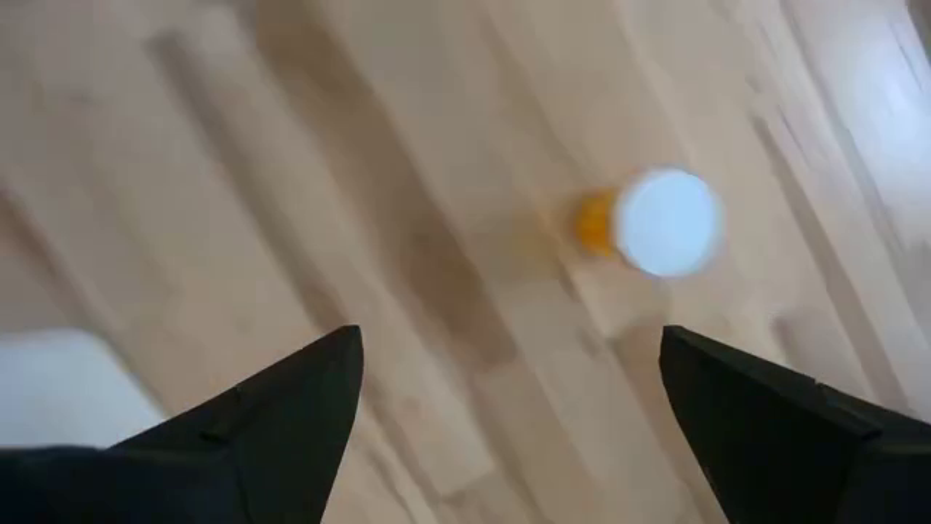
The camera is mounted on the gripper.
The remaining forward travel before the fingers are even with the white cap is 0.10 metres.
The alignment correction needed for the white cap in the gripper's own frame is 0.07 metres to the right and 0.01 metres up.
